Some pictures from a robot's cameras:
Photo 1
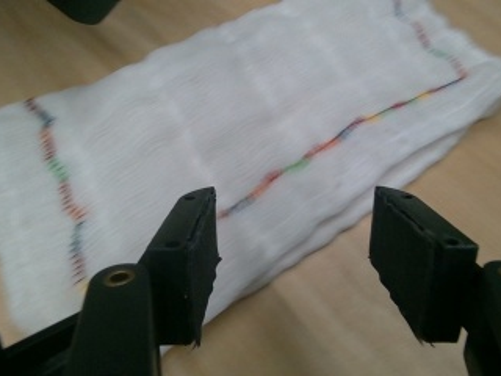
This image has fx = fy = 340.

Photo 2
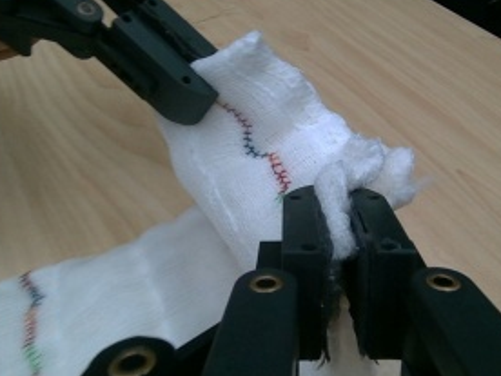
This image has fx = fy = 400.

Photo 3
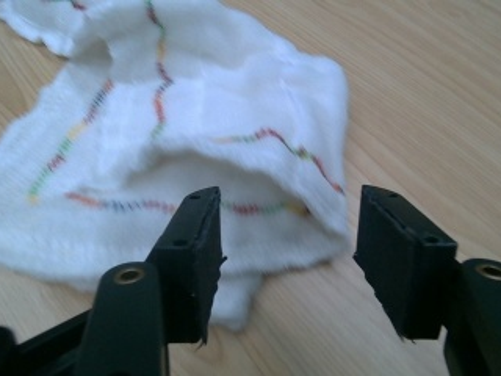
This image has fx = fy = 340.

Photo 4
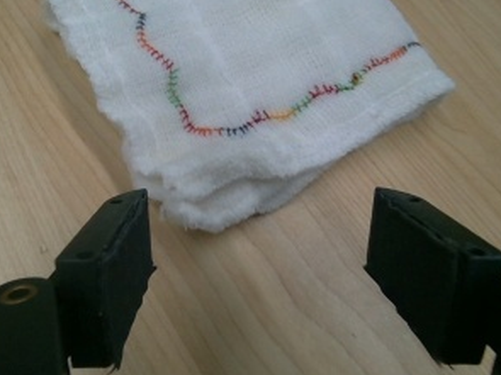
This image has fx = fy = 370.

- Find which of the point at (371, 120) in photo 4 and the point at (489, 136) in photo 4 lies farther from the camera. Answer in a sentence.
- Seen from the camera, of the point at (371, 120) in photo 4 and the point at (489, 136) in photo 4 the further one is the point at (489, 136) in photo 4.
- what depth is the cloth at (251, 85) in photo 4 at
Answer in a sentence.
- The cloth at (251, 85) in photo 4 appears at a camera distance of 152 millimetres.
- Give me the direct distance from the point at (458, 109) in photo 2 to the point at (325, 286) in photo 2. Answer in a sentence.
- The direct distance between the point at (458, 109) in photo 2 and the point at (325, 286) in photo 2 works out to 280 millimetres.
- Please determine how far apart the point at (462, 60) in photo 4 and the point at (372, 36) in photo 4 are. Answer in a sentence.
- The point at (372, 36) in photo 4 lies at a distance from the point at (462, 60) in photo 4 of about 81 millimetres.
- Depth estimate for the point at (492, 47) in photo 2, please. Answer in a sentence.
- The depth of the point at (492, 47) in photo 2 is 356 millimetres.
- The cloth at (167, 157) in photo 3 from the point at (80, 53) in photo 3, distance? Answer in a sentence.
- The estimated distance from the point at (80, 53) in photo 3 to the cloth at (167, 157) in photo 3 is 98 millimetres.
